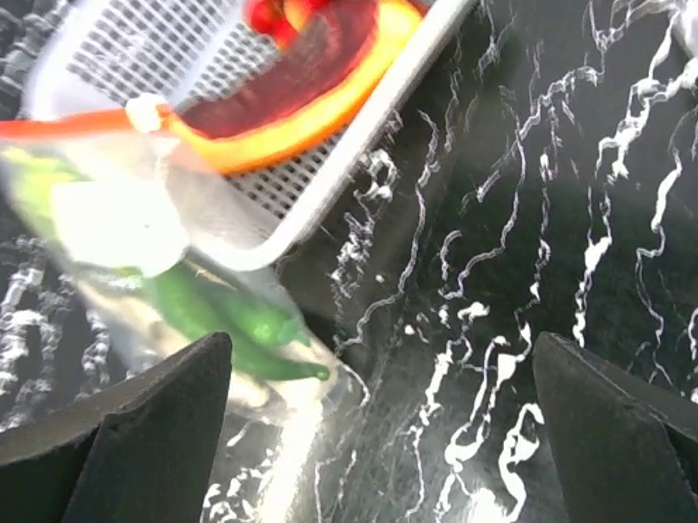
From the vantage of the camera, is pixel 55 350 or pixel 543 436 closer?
pixel 543 436

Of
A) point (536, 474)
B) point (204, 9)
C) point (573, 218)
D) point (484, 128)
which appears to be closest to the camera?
point (536, 474)

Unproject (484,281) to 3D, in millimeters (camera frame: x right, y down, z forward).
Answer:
(107, 16, 427)

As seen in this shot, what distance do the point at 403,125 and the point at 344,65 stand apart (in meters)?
0.079

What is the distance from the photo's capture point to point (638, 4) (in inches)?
17.04

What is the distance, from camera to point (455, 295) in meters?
0.431

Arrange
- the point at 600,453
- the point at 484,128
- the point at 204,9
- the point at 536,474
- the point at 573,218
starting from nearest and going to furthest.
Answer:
the point at 600,453
the point at 536,474
the point at 573,218
the point at 484,128
the point at 204,9

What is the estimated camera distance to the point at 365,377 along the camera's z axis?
440 mm

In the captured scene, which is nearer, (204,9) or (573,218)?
(573,218)

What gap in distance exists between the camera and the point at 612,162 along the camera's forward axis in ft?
1.364

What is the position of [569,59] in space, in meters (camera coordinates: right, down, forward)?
(0.180, -0.165, 0.440)

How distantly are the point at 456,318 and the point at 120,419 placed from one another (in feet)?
1.174

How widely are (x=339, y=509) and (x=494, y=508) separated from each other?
0.119 m

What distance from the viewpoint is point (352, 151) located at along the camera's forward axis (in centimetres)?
36.7

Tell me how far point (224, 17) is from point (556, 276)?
380mm

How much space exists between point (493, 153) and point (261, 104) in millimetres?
193

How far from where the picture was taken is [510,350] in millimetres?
412

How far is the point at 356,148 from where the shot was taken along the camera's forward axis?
14.45 inches

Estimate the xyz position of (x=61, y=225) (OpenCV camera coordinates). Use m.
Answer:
(-0.189, -0.023, 0.375)

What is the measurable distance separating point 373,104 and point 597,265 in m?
0.205

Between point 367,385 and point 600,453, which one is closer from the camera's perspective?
point 600,453

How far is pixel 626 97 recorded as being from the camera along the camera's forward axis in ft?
1.384

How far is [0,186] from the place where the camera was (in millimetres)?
579
